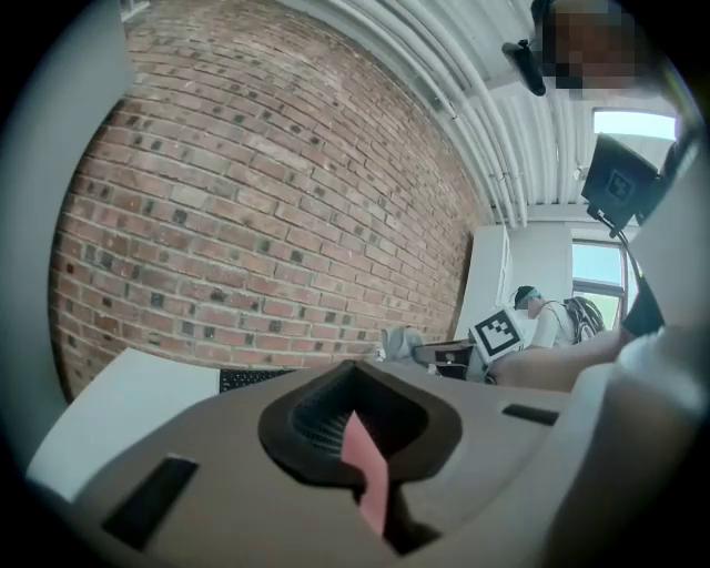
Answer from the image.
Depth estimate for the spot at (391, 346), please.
~0.303 m
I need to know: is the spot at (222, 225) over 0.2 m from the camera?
Yes
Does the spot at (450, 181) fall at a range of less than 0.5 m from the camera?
No
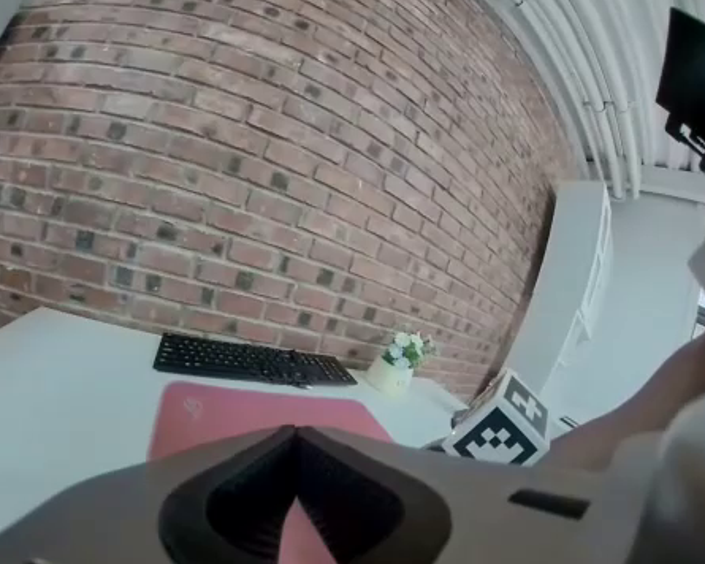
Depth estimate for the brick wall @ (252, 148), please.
~0.448 m
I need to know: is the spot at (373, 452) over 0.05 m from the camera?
Yes
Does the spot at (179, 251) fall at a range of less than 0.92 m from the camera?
Yes
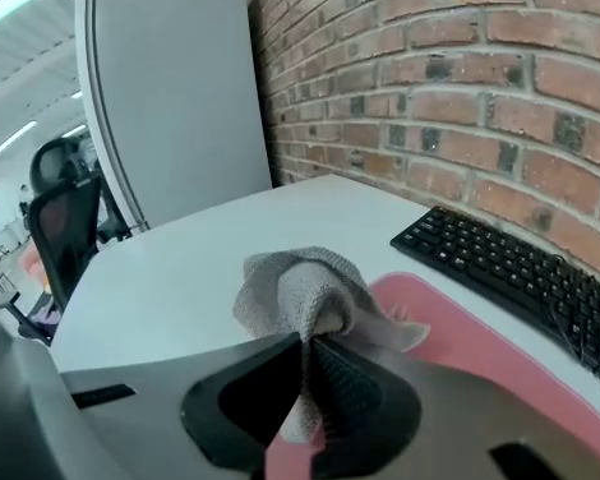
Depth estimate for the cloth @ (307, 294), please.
~0.109 m
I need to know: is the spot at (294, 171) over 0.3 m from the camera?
Yes
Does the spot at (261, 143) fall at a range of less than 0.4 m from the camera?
No
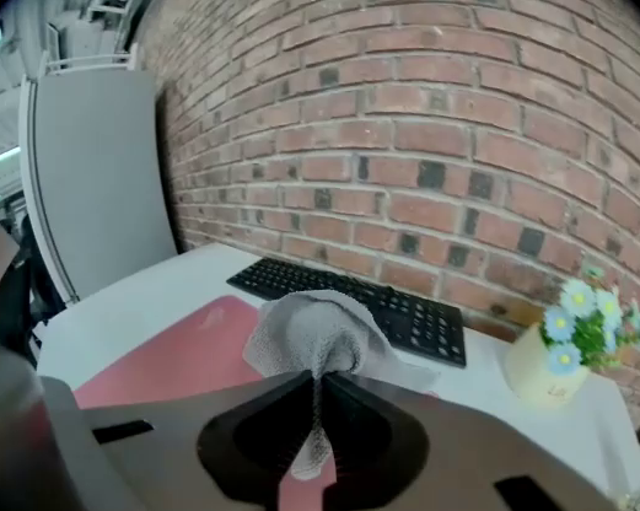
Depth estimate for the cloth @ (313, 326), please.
~0.109 m
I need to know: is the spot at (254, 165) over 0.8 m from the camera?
No
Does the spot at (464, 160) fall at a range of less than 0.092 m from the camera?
No
